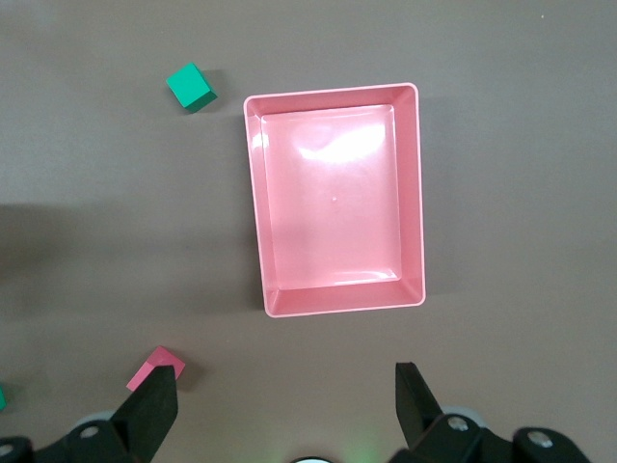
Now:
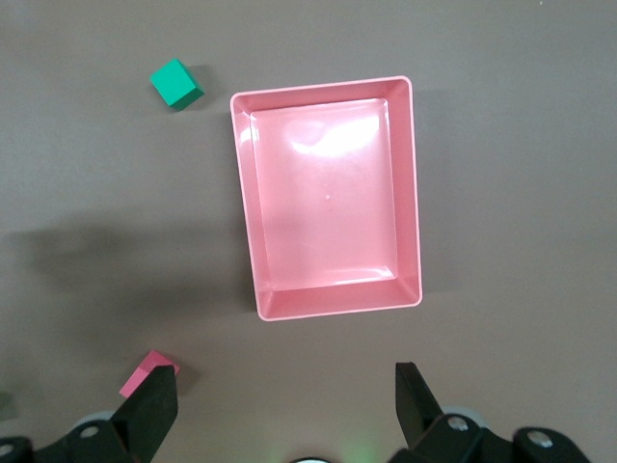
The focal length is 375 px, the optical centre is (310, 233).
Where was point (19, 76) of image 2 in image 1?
[40, 78]
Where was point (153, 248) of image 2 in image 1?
[164, 246]
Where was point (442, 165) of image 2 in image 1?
[445, 170]
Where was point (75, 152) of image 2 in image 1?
[91, 152]
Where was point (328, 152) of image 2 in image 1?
[335, 156]
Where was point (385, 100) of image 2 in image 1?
[391, 106]
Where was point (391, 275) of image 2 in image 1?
[395, 276]
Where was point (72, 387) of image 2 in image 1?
[80, 381]
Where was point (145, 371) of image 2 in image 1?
[150, 367]
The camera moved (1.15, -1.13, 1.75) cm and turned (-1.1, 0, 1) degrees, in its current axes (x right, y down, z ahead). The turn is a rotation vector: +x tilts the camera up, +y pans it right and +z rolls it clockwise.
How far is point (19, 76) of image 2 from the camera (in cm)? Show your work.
In image 1: (40, 78)
Lens distortion: small
Without the rotation = (40, 78) rotated by (1.1, 0, -1) degrees = (35, 74)
Disparity in x = 35 - 19 = 16 px
Pixels from centre = 35 - 310 = -275 px
Depth = (focal length × move right - pixels from centre × move ahead) / disparity = (375 × 1.15 - (-275) × 1.75) / 16 = (431.25 - (-481.25)) / 16 = 912.5 / 16 = 57.0 cm
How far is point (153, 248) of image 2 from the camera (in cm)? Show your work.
In image 1: (164, 246)
Lens distortion: small
Without the rotation = (164, 246) rotated by (1.1, 0, -1) degrees = (164, 241)
Disparity in x = 164 - 153 = 11 px
Pixels from centre = 164 - 310 = -146 px
Depth = (focal length × move right - pixels from centre × move ahead) / disparity = (375 × 1.15 - (-146) × 1.75) / 11 = (431.25 - (-255.5)) / 11 = 686.75 / 11 = 62.4 cm
